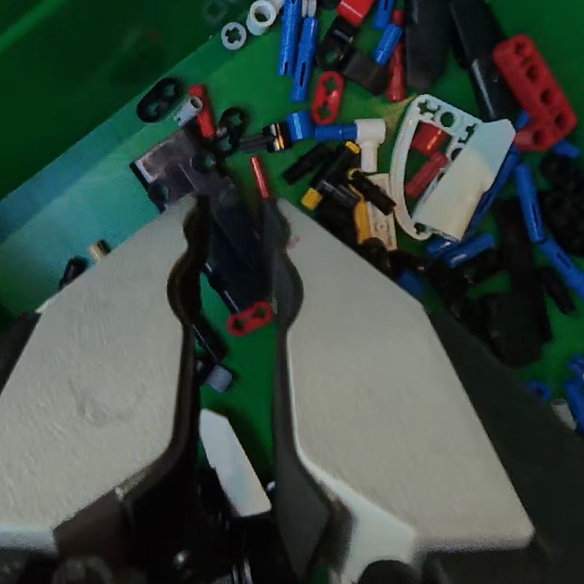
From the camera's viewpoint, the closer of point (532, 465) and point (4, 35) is point (532, 465).
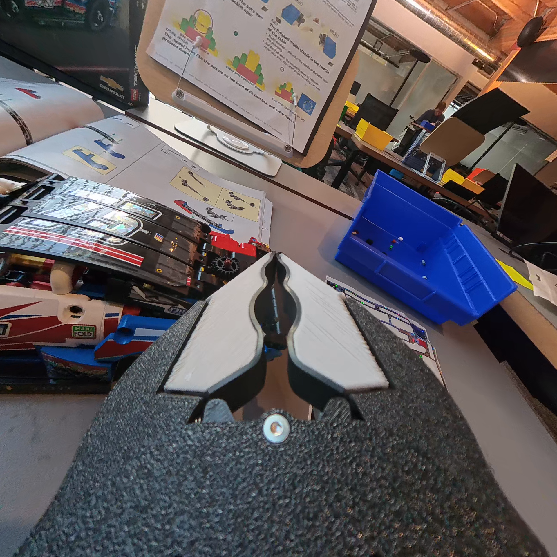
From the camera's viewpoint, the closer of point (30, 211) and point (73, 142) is point (30, 211).
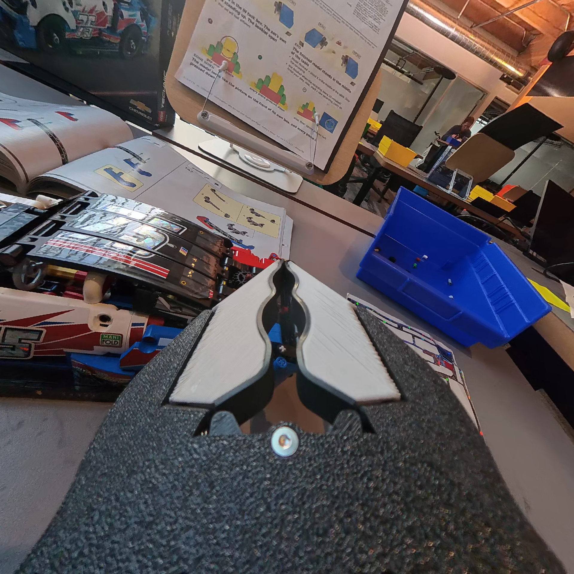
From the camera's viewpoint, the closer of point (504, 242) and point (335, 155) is point (335, 155).
